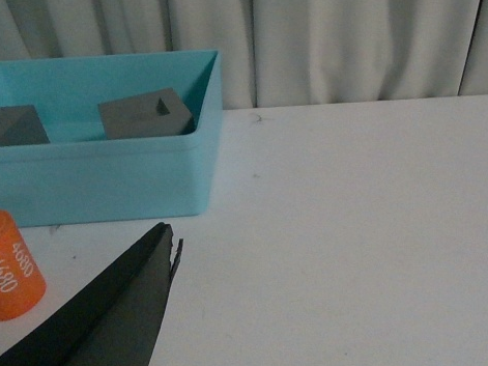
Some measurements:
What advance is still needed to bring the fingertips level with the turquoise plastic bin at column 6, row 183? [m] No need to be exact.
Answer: 0.24 m.
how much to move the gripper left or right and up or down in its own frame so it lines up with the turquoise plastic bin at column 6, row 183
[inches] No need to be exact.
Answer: Left 11 in and down 7 in.
